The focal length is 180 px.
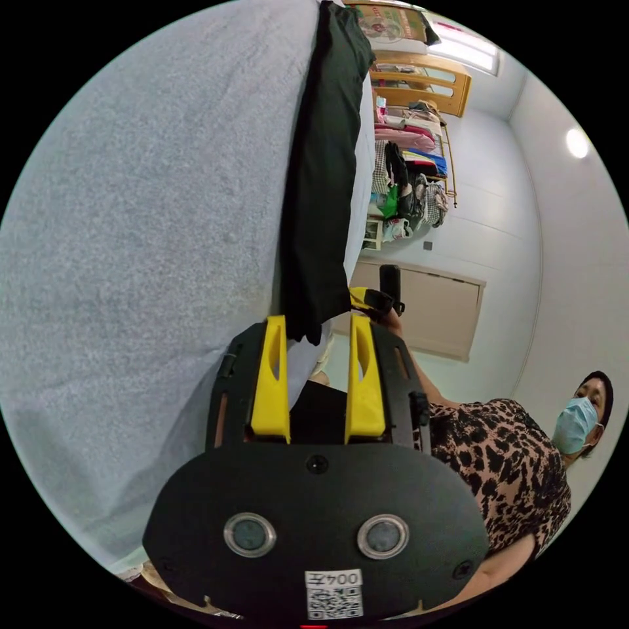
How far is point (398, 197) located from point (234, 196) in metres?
2.487

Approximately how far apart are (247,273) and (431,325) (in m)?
2.899

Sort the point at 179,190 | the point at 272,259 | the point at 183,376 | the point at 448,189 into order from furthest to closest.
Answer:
the point at 448,189 > the point at 272,259 > the point at 183,376 > the point at 179,190

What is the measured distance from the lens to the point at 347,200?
308 mm

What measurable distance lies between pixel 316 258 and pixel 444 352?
9.750 ft

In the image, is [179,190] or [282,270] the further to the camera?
[282,270]

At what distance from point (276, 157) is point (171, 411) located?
22.3cm

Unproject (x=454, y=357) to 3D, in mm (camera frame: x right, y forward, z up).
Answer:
(2106, 2355, -548)

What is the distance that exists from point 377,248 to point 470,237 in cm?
153.1

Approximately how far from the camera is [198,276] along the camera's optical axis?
0.325 feet

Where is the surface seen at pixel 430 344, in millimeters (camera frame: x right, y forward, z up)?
(1706, 2489, -350)

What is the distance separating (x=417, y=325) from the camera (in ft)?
8.316

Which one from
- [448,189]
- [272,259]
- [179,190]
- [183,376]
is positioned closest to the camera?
[179,190]

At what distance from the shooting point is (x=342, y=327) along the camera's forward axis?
9.583 ft

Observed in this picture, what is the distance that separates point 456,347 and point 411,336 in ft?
2.463

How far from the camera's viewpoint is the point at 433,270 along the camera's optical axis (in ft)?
7.701

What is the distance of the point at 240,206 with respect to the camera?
0.373 feet

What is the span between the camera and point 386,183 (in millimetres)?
1559

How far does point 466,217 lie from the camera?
201.4 cm

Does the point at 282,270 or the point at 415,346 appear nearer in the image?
the point at 282,270

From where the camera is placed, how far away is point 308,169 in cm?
16.5

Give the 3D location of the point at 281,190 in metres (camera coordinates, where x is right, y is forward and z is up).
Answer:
(-0.036, 0.152, 0.129)

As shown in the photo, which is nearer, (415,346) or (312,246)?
(312,246)
